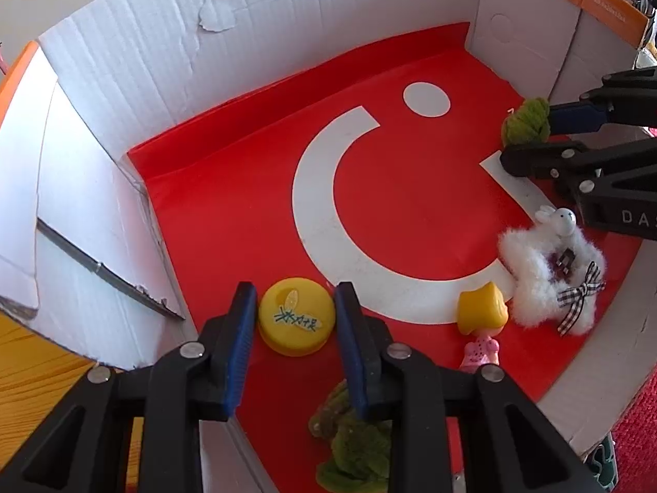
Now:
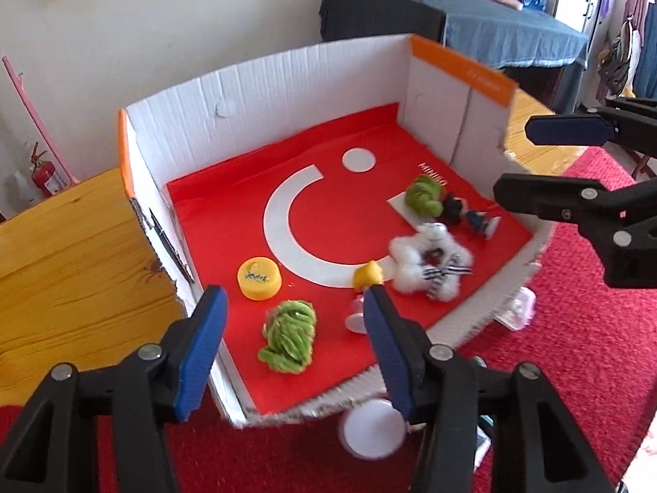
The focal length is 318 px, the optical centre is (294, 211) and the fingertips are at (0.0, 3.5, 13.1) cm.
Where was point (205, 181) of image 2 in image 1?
[191, 140]
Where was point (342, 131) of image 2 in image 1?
[396, 57]
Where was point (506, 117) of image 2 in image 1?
[632, 58]
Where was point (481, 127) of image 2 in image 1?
[593, 66]
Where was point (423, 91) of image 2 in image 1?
[504, 10]
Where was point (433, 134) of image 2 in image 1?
[519, 69]
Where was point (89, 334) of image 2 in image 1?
[55, 387]
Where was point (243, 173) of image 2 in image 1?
[252, 122]
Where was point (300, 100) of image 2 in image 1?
[340, 3]
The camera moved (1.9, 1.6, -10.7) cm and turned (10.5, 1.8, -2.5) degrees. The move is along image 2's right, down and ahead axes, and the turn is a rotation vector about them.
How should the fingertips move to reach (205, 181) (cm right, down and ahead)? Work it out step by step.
In image 1: (191, 140)
Lens distortion: small
Without the rotation = (191, 140) rotated by (-10.5, -1.8, 2.5) degrees = (184, 194)
Disparity in x = 184 − 205 = -21 px
Pixels from centre = 184 − 294 = -110 px
Depth = (focal length × move right − pixels from centre × move ahead) / disparity = (318 × 1.9 − (-110) × (-10.7)) / (-21) = (604.2 − 1177) / (-21) = -572.8 / (-21) = 27.3 cm
Right of the camera ≈ -7.9 cm
Down from the camera ≈ -2.6 cm
Offset = (right, down, depth) − fingertips = (-7.9, -2.6, 27.3) − (0.0, 3.5, 13.1) = (-7.9, -6.1, 14.2) cm
Between the fingers? no
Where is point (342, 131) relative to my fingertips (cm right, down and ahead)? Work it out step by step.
In image 1: (396, 57)
Lens distortion: too large to triangulate
Estimated depth ≈ 31.7 cm
Right of the camera ≈ 4.9 cm
Down from the camera ≈ -8.2 cm
Offset = (right, down, depth) − fingertips = (4.9, -8.2, 31.7) − (0.0, 3.5, 13.1) = (4.9, -11.7, 18.6) cm
Between the fingers? no
